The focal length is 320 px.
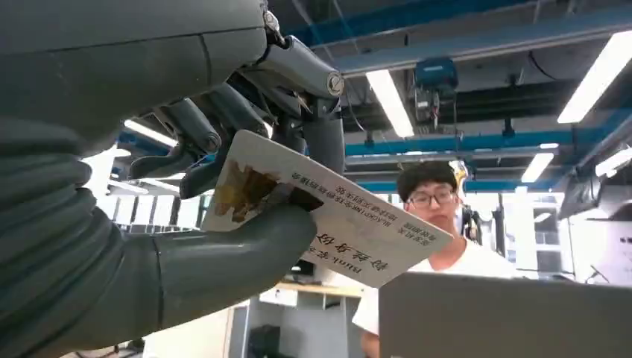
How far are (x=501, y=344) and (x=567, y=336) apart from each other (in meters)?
0.053

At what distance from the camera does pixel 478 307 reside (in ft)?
1.009

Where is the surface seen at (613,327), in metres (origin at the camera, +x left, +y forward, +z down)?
(-0.241, 0.264, 0.118)

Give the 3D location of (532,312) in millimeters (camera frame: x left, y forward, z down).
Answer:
(-190, 288, 116)

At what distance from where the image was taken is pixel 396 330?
340 mm

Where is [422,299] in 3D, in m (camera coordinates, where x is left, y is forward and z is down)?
(-0.103, 0.331, 0.119)

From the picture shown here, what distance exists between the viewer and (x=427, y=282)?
1.081 feet

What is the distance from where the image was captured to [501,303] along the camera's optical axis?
0.299 metres

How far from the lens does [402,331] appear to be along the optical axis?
13.29 inches

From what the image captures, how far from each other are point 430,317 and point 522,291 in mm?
90

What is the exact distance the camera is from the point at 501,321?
298 millimetres

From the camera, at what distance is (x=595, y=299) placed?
27.0 cm

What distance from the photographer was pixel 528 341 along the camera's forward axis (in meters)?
0.288

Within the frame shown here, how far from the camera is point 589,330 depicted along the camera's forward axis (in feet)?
0.887
